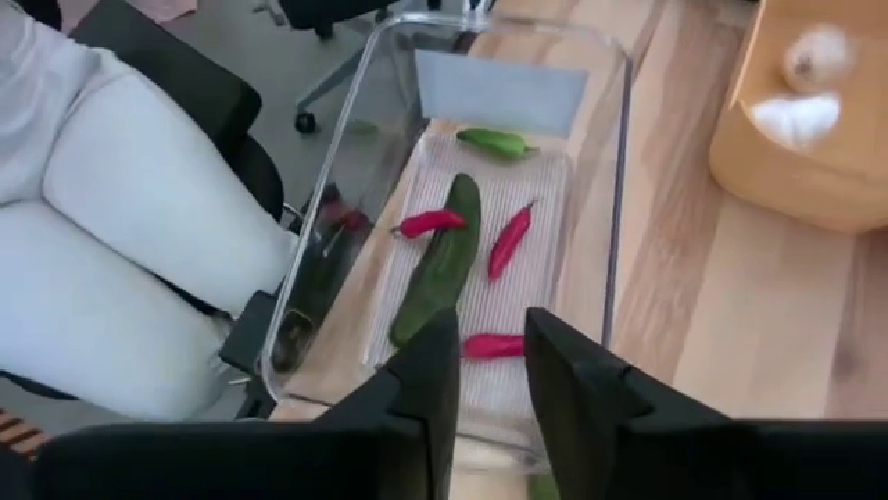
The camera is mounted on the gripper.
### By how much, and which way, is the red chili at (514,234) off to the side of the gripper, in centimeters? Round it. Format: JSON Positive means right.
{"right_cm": 3}

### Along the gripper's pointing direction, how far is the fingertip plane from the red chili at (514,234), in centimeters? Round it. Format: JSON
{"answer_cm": 21}

